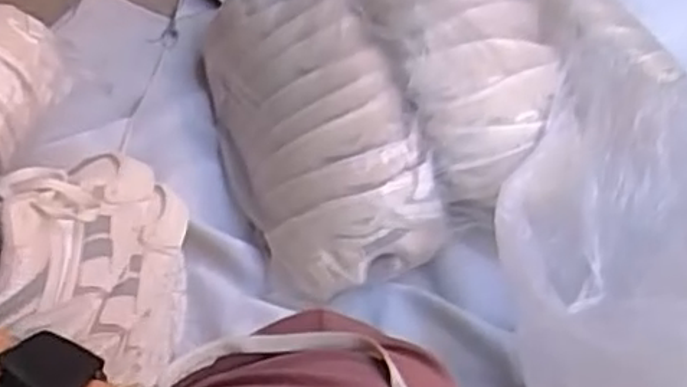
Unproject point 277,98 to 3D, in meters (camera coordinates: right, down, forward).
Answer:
(-0.063, -0.091, 0.820)

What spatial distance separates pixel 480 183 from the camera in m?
0.785

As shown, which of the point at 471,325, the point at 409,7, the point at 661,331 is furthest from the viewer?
the point at 409,7

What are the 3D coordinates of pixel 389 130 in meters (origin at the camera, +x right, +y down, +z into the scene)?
(0.042, -0.058, 0.790)

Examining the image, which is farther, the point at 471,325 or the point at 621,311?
the point at 471,325

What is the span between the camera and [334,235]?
779 mm

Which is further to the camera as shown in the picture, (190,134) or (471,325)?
(190,134)

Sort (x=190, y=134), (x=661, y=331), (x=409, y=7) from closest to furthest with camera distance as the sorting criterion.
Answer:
(x=661, y=331) → (x=409, y=7) → (x=190, y=134)

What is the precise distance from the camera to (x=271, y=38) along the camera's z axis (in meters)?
0.853

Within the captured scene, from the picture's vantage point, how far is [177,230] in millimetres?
698

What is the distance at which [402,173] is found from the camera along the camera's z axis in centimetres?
78.0

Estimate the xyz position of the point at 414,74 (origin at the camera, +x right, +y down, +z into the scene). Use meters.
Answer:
(0.065, -0.110, 0.794)

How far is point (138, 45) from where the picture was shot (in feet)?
3.385

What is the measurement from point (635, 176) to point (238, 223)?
0.375 m

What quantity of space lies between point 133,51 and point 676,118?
62.0 cm

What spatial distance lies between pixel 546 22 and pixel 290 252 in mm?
344

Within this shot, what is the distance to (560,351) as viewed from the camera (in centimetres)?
60.8

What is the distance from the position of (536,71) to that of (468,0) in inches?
3.72

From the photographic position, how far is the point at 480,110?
0.794m

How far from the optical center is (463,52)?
31.60 inches

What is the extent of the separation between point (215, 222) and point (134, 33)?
31.3 cm

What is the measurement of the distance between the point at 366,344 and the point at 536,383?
11.13 inches
